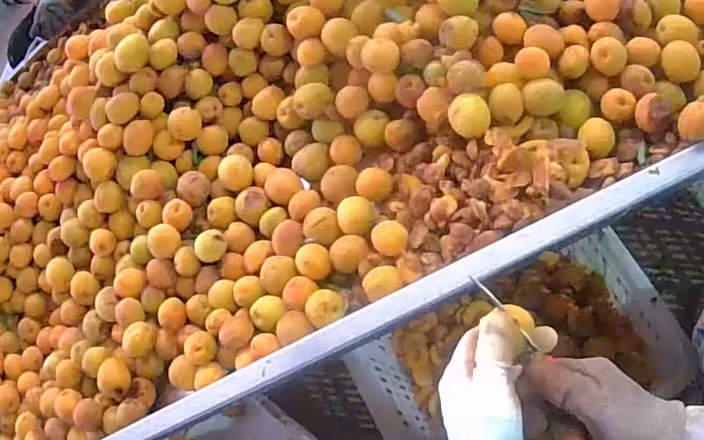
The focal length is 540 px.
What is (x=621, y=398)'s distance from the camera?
30.5 centimetres

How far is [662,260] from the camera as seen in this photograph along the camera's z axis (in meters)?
0.811

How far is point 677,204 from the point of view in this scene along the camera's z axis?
823 mm

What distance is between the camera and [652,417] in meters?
0.292

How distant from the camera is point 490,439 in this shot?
1.059 feet

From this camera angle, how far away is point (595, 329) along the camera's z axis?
2.226 ft

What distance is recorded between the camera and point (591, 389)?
31.2cm

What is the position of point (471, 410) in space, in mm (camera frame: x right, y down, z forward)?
(79, 126, 338)

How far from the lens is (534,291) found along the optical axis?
2.511 feet

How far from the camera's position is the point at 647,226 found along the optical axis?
84.2 cm
